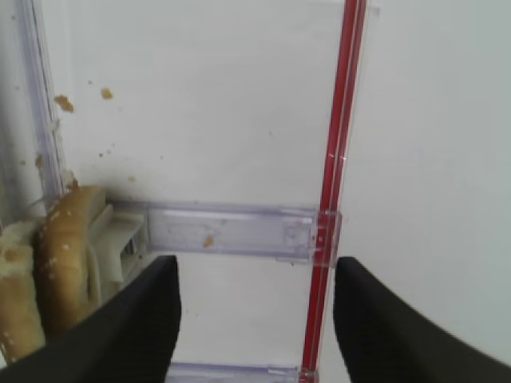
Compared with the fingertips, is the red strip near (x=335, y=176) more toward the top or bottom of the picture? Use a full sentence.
The red strip near (x=335, y=176) is nearer the top of the picture than the fingertips.
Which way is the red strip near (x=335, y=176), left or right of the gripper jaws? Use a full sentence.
The lateral correction needed for the red strip near (x=335, y=176) is to the right.
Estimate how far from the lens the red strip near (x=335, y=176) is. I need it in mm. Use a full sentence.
The red strip near (x=335, y=176) lies at roughly 226 millimetres from the camera.
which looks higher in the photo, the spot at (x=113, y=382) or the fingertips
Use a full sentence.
The fingertips are higher in the photo.
